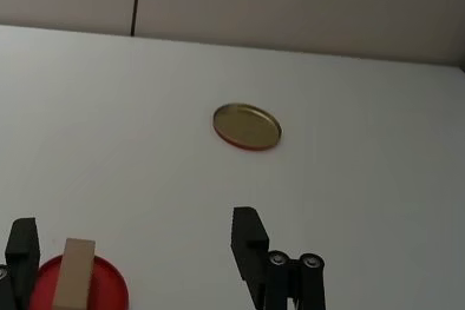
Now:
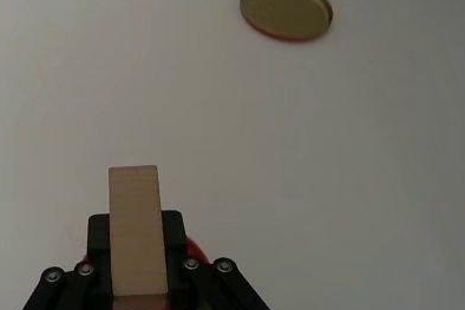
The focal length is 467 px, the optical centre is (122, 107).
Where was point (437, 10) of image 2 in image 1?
[365, 144]
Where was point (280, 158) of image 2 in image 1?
[217, 225]
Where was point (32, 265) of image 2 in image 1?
hidden
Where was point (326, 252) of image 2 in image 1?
[236, 292]
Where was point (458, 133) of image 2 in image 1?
[359, 230]
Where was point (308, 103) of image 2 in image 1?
[248, 192]
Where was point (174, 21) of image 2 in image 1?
[161, 123]
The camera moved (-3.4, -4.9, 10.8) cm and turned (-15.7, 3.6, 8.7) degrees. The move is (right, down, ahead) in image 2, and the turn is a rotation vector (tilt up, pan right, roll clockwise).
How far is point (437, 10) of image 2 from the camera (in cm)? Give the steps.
Same point in image 1: (365, 144)
Lens distortion: small
Corrected for the turn = (365, 144) rotated by (15.7, -3.6, -8.7) degrees = (328, -19)
Disparity in x = 328 - 437 = -109 px
Pixels from centre = 328 - 122 = 206 px
Depth = (focal length * move right - pixels from centre * move ahead) / disparity = (467 * (-3.4) - 206 * 10.8) / (-109) = (-1587.8 - 2224.8) / (-109) = -3812.6 / (-109) = 35.0 cm
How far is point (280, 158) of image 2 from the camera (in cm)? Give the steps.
Same point in image 1: (217, 225)
Lens distortion: small
Corrected for the turn = (217, 225) rotated by (15.7, -3.6, -8.7) degrees = (191, 82)
Disparity in x = 191 - 280 = -89 px
Pixels from centre = 191 - 122 = 69 px
Depth = (focal length * move right - pixels from centre * move ahead) / disparity = (467 * (-3.4) - 69 * 10.8) / (-89) = (-1587.8 - 745.2) / (-89) = -2333 / (-89) = 26.2 cm
